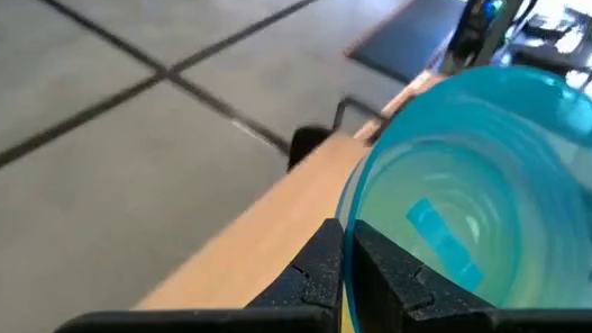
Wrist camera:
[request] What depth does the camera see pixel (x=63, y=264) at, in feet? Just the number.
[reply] 3.9
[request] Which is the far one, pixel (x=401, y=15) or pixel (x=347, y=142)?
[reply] pixel (x=401, y=15)
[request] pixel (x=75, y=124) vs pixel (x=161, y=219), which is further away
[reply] pixel (x=75, y=124)
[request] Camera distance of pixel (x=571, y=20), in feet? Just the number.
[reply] 8.1
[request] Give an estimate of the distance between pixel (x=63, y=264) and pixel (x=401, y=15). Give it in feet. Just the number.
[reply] 8.5
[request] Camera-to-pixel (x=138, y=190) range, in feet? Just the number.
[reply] 4.7
